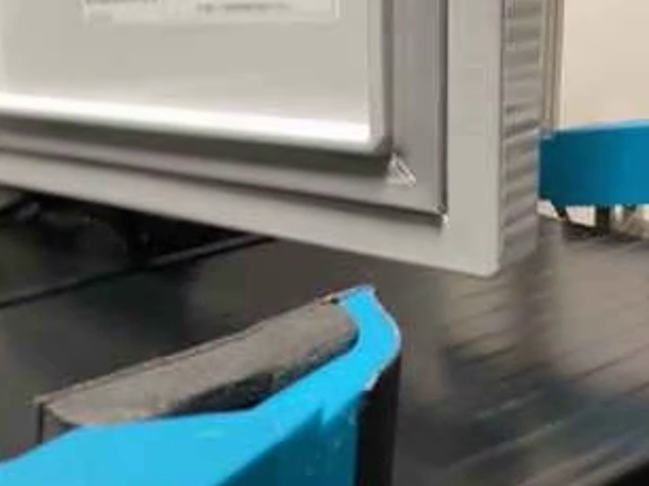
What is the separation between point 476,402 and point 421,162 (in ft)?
0.265

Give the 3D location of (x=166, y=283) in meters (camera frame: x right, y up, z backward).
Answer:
(-0.075, -0.019, -0.451)

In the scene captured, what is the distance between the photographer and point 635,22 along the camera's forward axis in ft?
3.742

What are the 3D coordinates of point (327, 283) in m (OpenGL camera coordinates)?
(0.001, -0.018, -0.442)

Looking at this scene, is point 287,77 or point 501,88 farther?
point 287,77

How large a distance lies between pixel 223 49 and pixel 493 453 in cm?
18.3

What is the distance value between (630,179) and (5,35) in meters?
0.310

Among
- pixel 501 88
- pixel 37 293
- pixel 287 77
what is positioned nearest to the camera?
pixel 501 88

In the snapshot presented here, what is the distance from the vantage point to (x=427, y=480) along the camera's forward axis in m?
0.274

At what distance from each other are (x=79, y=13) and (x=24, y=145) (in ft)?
0.298

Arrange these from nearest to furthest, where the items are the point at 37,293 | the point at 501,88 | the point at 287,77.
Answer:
the point at 501,88
the point at 287,77
the point at 37,293

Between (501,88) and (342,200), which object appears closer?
(501,88)

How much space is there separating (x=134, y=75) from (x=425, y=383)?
186mm

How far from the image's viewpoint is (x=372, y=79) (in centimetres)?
31.9

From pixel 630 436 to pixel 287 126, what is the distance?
6.08 inches

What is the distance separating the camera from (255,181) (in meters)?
0.375

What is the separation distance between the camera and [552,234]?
0.506 meters

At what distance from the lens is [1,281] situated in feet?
1.528

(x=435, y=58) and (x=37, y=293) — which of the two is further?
(x=37, y=293)

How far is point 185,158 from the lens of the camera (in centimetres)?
39.8

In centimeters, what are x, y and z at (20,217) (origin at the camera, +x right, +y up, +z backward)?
(-19.2, 1.6, -58.8)

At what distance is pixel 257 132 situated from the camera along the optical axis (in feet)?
1.173

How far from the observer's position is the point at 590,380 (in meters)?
0.334
